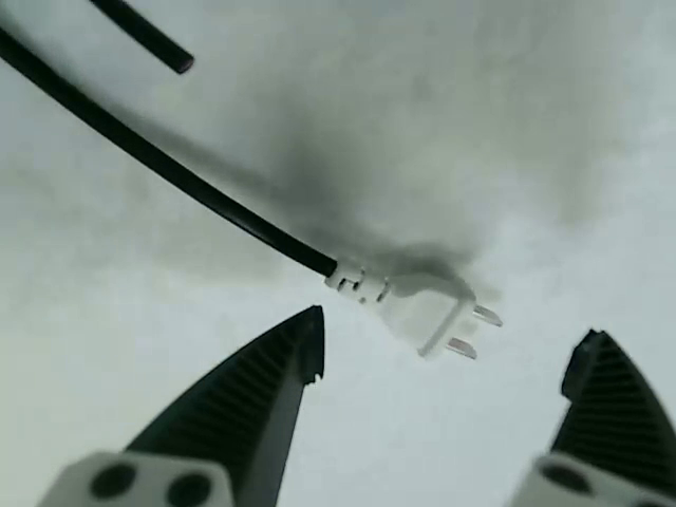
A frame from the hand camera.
Please estimate how far the loose plug near <423, 304> lies from the surface at <563, 285>.
Answer:
5 centimetres
Please compare the surface at <107, 193> and the loose plug near <423, 304> and say which is nearer to the camera.
Answer:
the surface at <107, 193>
What's the camera's distance to the surface at <30, 404>?
Answer:
16 centimetres
Farther one, the surface at <648, 405> or the surface at <230, 27>?
Answer:
the surface at <230, 27>
